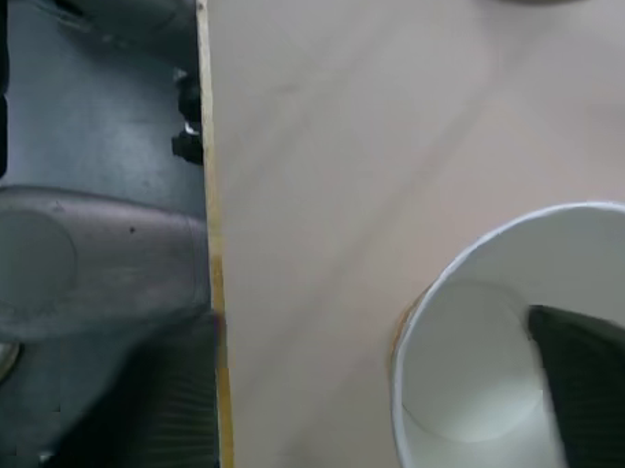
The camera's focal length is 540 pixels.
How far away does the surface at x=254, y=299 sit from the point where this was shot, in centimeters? about 18.1cm
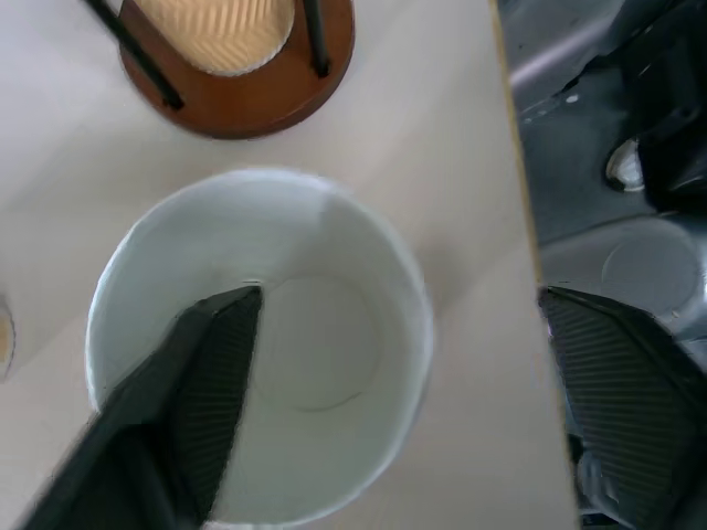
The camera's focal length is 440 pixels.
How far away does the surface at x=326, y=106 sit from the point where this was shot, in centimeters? about 19.5cm
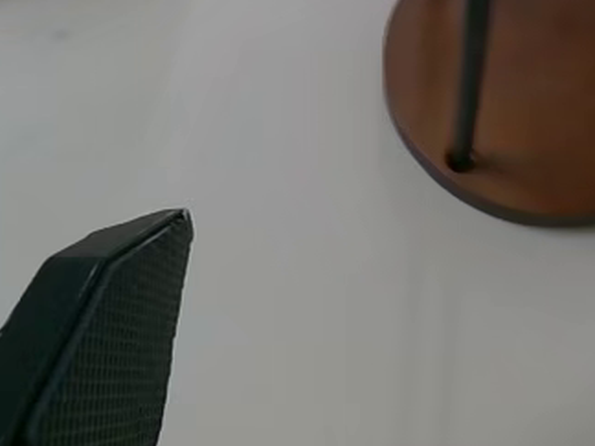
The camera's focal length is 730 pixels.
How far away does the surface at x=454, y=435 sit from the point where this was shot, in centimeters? about 18.9cm
